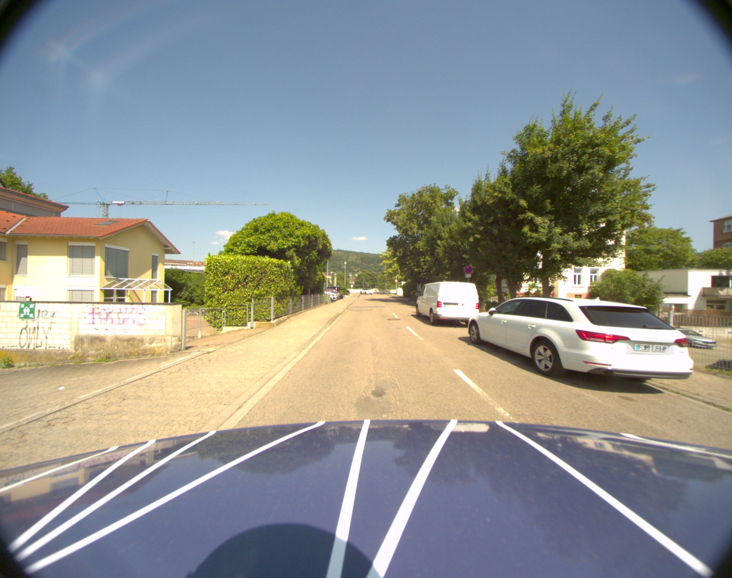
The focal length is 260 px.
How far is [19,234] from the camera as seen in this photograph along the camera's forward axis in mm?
17878

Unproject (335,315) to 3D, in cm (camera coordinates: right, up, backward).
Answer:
(-193, -143, -1551)

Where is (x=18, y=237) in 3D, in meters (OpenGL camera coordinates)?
(-23.76, 3.71, -17.49)

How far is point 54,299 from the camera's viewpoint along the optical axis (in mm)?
18541

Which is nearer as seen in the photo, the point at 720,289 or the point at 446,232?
the point at 446,232

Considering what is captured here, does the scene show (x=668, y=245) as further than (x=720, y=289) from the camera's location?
Yes

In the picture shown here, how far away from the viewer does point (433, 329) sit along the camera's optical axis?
11185mm

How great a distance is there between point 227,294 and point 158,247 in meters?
19.5

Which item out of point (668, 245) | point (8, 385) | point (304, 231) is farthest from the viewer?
point (668, 245)

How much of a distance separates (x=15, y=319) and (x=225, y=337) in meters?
4.89

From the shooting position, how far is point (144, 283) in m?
19.4

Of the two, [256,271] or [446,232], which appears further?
[446,232]

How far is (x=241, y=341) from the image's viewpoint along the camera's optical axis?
27.0 ft

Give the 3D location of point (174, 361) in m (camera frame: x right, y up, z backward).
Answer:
(-4.41, -1.60, -5.87)

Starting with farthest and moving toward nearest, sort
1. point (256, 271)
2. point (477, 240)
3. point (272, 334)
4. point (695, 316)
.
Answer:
point (695, 316) > point (477, 240) > point (256, 271) > point (272, 334)

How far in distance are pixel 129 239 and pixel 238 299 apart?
1826 centimetres

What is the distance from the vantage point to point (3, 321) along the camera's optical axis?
19.6 ft

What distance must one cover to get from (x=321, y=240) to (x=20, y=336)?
13921mm

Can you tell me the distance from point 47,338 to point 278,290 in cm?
605

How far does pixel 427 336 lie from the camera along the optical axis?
35.0 ft

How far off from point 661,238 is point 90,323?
85953mm

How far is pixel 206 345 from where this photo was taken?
8328 millimetres

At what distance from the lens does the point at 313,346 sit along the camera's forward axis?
7.76m
